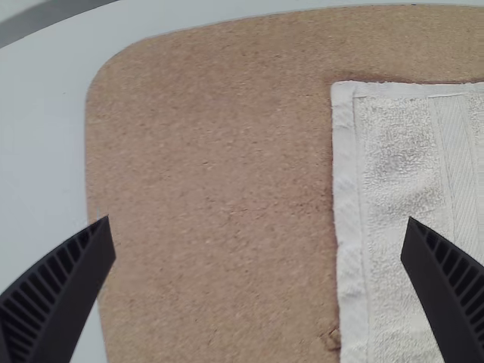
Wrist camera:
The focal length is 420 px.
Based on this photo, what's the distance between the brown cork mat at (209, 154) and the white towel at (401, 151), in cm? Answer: 10.2
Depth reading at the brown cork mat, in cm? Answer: 21.7
